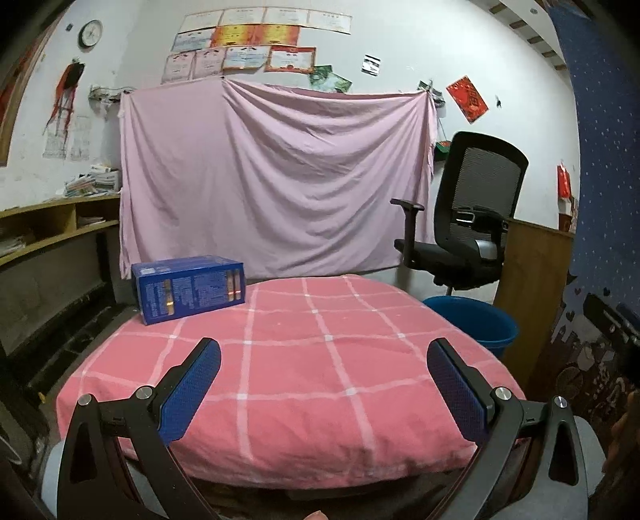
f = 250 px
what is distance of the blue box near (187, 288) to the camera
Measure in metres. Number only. 0.334
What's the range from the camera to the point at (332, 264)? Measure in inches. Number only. 55.5
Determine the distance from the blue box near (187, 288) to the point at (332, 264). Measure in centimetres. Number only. 110.9
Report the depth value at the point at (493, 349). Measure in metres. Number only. 0.380
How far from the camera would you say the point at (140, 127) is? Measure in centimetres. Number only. 91.6
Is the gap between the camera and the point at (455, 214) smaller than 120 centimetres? yes
